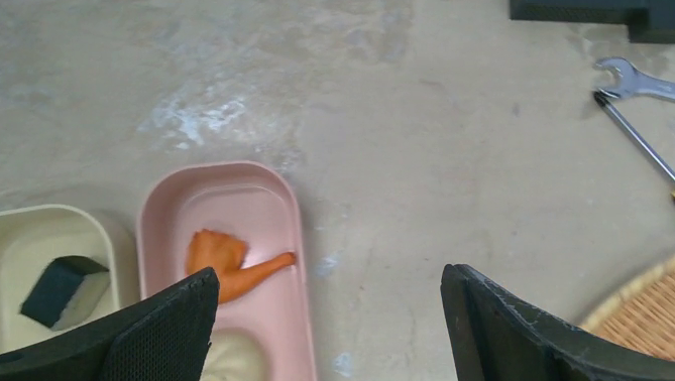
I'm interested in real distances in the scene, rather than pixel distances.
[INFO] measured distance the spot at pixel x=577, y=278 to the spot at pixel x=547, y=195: 3 in
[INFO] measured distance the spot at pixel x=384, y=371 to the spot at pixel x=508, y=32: 11 in
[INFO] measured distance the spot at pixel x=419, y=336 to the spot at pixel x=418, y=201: 4 in
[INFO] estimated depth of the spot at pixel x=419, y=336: 12 in
